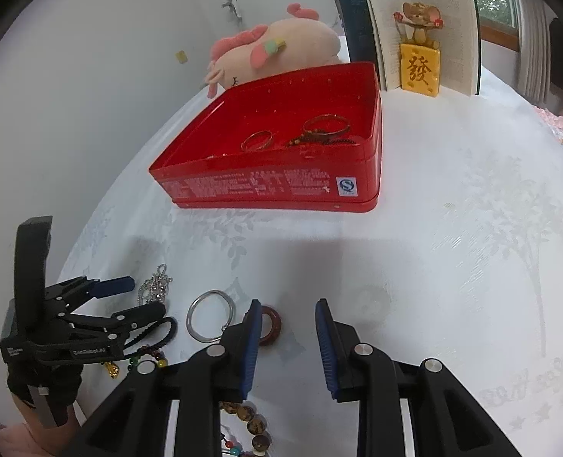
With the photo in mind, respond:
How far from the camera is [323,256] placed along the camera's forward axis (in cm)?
17.8

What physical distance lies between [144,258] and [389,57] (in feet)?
1.518

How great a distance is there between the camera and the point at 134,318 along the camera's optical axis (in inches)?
6.11

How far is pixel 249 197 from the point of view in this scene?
0.222 m

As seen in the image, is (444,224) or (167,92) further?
(167,92)

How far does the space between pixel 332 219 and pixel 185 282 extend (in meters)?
0.148

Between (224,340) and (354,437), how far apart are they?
10.2 centimetres

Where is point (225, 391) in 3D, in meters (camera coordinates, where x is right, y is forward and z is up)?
(-0.019, 0.061, -0.052)

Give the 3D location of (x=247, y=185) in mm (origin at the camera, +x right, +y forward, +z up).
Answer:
(-30, 208, 39)

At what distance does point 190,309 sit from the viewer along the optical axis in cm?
18.7

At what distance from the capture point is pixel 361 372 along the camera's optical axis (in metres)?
0.066

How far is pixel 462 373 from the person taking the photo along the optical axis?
3.56 inches

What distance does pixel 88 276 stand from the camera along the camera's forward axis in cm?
29.7

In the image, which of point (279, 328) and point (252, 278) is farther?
point (252, 278)

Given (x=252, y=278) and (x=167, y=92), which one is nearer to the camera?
(x=252, y=278)

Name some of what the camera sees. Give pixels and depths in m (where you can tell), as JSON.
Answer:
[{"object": "open book", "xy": [457, 35]}, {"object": "thin bangle", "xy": [257, 139]}, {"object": "silver bangle", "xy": [210, 315]}, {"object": "open red tin", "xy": [272, 184], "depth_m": 0.198}, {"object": "mouse figurine", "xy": [419, 46]}, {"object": "plush toy", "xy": [288, 49], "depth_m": 0.364}]

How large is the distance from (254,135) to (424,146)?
0.767ft

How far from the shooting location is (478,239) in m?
0.136
